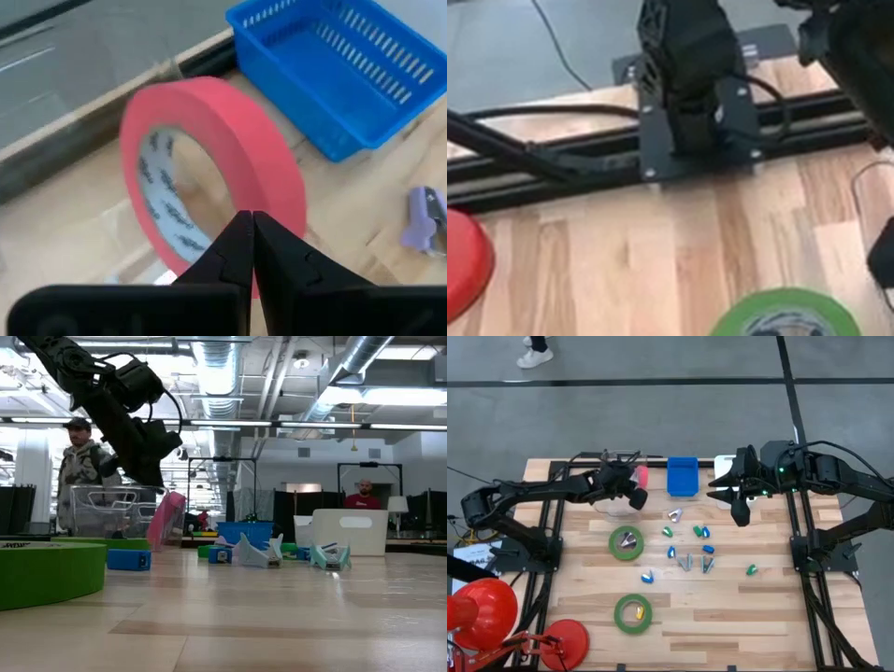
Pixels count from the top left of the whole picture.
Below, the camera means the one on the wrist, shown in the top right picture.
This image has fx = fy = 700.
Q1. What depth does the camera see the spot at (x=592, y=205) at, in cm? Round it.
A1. It's 74 cm away.

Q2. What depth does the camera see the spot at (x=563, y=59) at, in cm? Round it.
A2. About 265 cm from the camera.

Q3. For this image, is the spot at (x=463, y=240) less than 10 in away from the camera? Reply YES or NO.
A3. NO.

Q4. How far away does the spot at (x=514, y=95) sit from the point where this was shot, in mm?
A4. About 2557 mm from the camera.

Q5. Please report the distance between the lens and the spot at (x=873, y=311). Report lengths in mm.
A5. 560 mm, roughly.

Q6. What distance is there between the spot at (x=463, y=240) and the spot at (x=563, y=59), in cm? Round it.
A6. That's roughly 202 cm.

